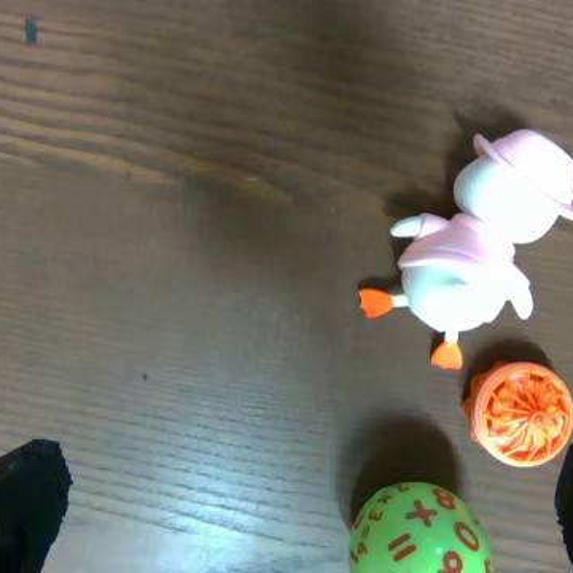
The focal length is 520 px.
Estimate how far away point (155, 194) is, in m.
0.277
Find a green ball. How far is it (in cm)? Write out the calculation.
Pixel: (417, 532)
Opposite edges: (352, 527), (481, 527)
Size in the image = 481 - 352 = 129 px
Physical size ≈ 5.8 cm
Distance = focal length × physical size / size in the image = 520 × 5.8 / 129 = 23.4 cm
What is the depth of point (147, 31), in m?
0.282
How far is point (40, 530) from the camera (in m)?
0.091
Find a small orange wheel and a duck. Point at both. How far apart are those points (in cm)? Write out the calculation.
Small orange wheel: at (519, 406), depth ≈ 25.7 cm
Duck: at (463, 279), depth ≈ 23.4 cm
Gap across the image ≈ 7.2 cm
Depth gap = 25.7 - 23.4 = 2.3 cm
Distance = √(gap across the image² + depth gap²) = √(7.2² + 2.3²) = 7.6 cm
